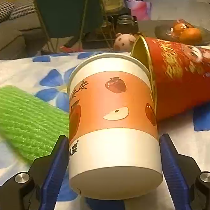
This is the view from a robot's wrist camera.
- Measure the width of the orange-and-white paper cup at (x=115, y=126) from the image.
- 5.0 cm
- Would you say the red cup at (x=188, y=78) or the orange-and-white paper cup at (x=115, y=126) is farther from the camera?
- The red cup
- Give me the depth of the fruit plate at (x=185, y=33).
- 62.3 cm
